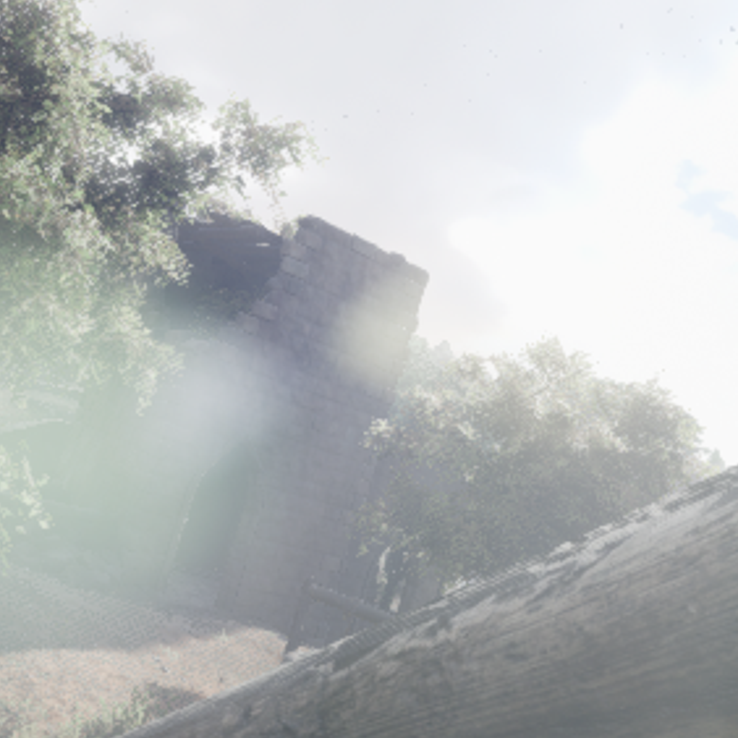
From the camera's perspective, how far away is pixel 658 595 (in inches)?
43.4

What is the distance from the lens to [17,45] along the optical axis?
8.19 metres

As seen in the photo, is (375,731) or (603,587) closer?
(603,587)

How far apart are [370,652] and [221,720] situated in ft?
1.75

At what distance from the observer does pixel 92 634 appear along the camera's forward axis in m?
12.6

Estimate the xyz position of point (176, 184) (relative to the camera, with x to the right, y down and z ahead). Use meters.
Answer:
(-2.55, -2.41, 10.77)

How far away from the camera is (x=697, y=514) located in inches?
44.8

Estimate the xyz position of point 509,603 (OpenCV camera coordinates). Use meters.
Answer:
(0.21, 0.37, 1.33)

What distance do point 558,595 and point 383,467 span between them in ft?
74.5

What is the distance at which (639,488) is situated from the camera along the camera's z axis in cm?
1502

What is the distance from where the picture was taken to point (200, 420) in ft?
62.2

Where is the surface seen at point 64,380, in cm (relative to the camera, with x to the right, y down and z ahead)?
(-2014, 78, 5362)

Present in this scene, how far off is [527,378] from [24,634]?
9.63 m

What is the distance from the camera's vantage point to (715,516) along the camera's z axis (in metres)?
1.11

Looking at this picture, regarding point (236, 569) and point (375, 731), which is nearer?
point (375, 731)

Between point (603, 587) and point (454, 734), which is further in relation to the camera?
point (454, 734)

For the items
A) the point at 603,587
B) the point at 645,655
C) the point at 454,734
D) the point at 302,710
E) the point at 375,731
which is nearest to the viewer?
the point at 645,655

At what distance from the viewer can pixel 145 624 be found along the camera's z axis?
14435mm

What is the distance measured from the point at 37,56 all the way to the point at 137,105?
268 centimetres

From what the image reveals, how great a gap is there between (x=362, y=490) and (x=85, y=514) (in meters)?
7.07

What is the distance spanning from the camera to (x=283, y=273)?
65.6 feet

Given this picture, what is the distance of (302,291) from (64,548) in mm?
8033

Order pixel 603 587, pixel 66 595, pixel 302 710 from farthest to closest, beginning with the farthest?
pixel 66 595 > pixel 302 710 > pixel 603 587
